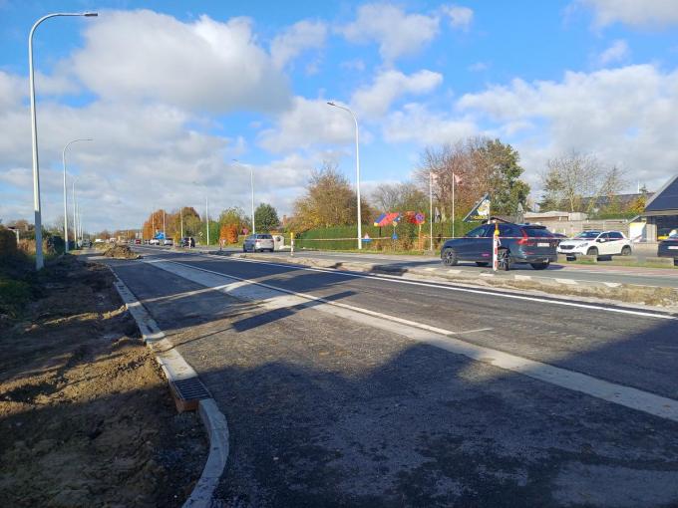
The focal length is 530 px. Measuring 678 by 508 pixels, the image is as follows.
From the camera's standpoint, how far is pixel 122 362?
6.87m

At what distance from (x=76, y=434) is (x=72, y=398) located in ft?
3.33

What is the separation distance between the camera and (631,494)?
3057mm

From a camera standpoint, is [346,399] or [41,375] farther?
[41,375]

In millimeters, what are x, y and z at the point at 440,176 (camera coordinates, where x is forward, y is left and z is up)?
(57625, -11075, 8457)

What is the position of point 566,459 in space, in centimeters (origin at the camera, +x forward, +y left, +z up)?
(352, -152, -137)

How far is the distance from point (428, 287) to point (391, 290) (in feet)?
3.77

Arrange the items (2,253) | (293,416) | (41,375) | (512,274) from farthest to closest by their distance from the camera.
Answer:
1. (2,253)
2. (512,274)
3. (41,375)
4. (293,416)

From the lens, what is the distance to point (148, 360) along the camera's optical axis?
6922 millimetres

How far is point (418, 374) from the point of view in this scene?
5.69 m

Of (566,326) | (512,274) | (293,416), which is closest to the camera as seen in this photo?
(293,416)

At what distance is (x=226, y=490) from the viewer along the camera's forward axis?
130 inches

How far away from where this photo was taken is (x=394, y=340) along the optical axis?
746cm

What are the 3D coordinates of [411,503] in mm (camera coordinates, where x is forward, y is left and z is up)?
(3061, -420, -1452)

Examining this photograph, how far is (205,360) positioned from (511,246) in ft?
45.8

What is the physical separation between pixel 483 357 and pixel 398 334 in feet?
5.85

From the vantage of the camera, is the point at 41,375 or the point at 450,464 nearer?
the point at 450,464

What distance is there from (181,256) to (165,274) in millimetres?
18687

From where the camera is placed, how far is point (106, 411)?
497 cm

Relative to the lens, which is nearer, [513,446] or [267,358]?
[513,446]

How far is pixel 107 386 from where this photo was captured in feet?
18.8

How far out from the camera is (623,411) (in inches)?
171

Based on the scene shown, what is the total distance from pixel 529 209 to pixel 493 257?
51.0 m
